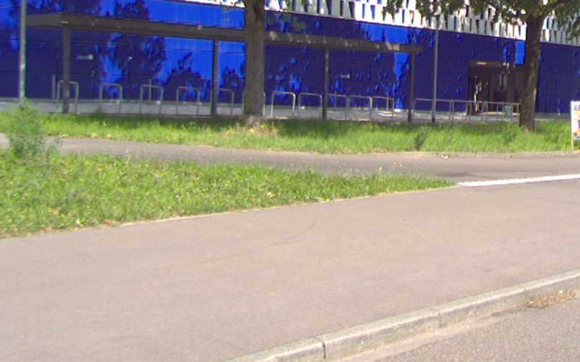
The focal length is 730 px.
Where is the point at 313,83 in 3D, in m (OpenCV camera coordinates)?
(1.11, -4.30, 33.54)

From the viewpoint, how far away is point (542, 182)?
10.9 metres

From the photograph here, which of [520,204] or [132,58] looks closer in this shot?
[520,204]

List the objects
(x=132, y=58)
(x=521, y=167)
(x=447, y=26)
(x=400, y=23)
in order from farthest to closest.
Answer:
(x=447, y=26), (x=400, y=23), (x=132, y=58), (x=521, y=167)

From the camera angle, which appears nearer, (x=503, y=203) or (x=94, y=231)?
(x=94, y=231)

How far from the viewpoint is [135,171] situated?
30.5ft

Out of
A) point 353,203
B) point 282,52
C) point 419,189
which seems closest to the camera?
point 353,203

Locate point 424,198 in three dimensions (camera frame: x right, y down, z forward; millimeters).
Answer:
(1679, 217, 9078)

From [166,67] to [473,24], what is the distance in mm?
19352

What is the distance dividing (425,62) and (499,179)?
28.2 m

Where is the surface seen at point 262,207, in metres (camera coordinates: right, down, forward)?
(-0.27, 0.28, 8.18)

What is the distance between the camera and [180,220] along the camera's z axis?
744 centimetres

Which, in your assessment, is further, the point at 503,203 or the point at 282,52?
the point at 282,52

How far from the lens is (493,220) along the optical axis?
784 cm

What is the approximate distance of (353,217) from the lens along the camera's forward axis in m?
7.79

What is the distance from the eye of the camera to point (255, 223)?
7.44 meters

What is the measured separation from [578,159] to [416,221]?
837cm

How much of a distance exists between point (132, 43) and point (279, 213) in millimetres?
21597

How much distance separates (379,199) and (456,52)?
107 feet

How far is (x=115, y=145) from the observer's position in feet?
41.4

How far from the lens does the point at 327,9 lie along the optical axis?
33.5m

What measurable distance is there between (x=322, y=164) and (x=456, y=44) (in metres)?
30.2

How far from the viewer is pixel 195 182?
363 inches
